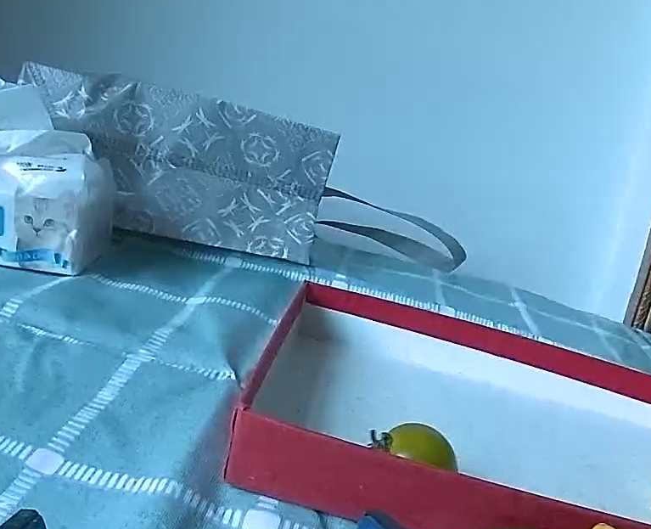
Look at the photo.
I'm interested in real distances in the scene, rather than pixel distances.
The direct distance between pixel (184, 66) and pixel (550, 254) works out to 536 mm.
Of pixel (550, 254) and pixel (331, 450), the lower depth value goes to pixel (331, 450).
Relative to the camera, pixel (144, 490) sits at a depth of 213 mm.
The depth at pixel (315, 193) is 545 mm.
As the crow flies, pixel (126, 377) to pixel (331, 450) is 125 mm.
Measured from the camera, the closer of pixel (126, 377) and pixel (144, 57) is pixel (126, 377).
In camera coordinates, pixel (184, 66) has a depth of 799 mm.
